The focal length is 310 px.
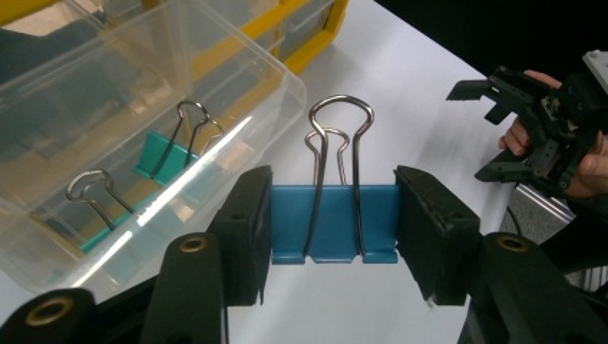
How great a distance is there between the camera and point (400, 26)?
0.49m

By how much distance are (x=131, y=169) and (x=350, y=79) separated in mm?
290

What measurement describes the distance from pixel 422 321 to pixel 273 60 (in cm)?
28.9

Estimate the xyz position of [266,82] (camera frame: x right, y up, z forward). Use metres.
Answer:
(-0.019, 0.044, 0.153)

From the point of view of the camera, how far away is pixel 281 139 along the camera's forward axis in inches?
13.90

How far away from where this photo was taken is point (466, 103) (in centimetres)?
44.9

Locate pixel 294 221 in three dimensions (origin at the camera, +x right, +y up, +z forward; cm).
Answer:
(-0.3, -1.4, 8.8)

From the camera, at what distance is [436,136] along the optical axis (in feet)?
1.34

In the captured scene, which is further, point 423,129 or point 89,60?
point 423,129

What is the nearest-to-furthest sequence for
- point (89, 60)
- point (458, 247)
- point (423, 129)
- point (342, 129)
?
point (458, 247), point (89, 60), point (342, 129), point (423, 129)

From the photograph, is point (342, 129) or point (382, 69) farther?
point (382, 69)

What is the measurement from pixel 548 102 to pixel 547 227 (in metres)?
1.18

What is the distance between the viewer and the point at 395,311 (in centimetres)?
30.3

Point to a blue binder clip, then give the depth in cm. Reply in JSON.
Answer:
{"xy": [316, 215], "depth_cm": 8.7}

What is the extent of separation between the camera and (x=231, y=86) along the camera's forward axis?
7.01 inches

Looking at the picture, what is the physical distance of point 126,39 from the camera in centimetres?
14.0

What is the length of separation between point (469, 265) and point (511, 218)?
1408mm

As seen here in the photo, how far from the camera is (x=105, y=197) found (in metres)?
0.24

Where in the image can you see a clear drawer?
[145,93]
